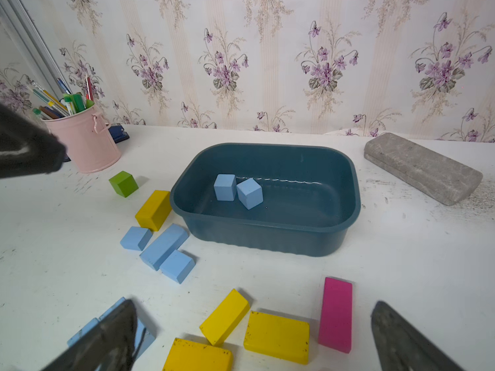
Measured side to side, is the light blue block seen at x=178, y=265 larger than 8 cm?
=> no
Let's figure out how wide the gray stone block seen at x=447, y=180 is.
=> approximately 6.7 cm
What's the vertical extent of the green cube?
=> approximately 3.1 cm
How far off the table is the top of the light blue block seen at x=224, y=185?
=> approximately 3.2 cm
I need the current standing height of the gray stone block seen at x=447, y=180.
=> approximately 3.5 cm
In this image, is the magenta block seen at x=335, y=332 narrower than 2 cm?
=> no
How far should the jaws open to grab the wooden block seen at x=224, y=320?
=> approximately 2.6 cm
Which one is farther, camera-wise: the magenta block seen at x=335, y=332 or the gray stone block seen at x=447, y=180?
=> the gray stone block
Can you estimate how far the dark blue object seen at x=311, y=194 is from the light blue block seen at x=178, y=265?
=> approximately 22.7 cm
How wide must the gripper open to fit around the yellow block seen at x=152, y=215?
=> approximately 3.7 cm
